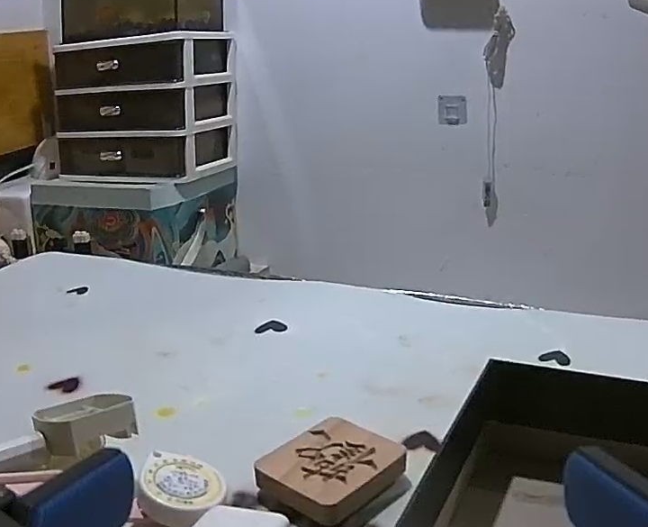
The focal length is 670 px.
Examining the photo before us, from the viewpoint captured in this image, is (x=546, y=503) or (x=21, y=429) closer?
(x=546, y=503)

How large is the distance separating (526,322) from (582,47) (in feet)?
2.305

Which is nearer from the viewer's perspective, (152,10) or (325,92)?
(152,10)

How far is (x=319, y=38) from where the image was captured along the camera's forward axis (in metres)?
1.258

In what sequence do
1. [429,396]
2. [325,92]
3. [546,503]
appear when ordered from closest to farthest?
[546,503]
[429,396]
[325,92]

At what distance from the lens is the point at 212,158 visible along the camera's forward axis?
4.316 ft

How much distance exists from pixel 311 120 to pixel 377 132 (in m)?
0.138

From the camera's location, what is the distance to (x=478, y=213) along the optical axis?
1.240 metres

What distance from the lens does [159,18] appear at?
1158 mm

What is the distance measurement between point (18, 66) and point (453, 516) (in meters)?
1.469

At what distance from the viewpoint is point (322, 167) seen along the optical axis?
1.340 metres

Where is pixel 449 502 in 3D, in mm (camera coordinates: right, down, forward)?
(65, 124, 329)

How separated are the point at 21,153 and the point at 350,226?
0.787 m

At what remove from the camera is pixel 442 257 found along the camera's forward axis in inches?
50.81

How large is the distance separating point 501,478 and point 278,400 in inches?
6.89

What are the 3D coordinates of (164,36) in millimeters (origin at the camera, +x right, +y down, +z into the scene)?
(-289, -408, 1137)

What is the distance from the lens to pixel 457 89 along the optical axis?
119.0cm

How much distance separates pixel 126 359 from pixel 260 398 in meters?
0.136

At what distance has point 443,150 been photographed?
1235 mm

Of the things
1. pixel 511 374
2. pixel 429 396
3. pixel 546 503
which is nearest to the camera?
pixel 546 503

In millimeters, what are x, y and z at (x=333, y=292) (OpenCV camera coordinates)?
(9, 29, 676)

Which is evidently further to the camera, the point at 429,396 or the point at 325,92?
the point at 325,92

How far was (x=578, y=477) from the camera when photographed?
0.114 meters
